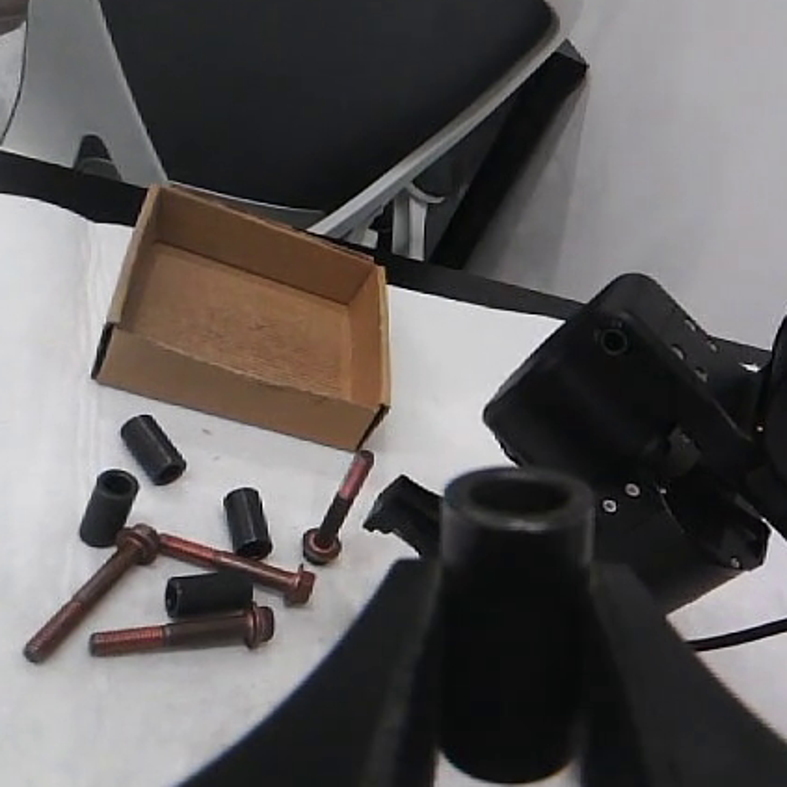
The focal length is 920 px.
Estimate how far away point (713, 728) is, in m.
0.08
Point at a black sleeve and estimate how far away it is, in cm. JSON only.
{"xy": [512, 642], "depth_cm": 10.6}
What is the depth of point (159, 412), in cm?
48.5
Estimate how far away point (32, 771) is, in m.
0.33
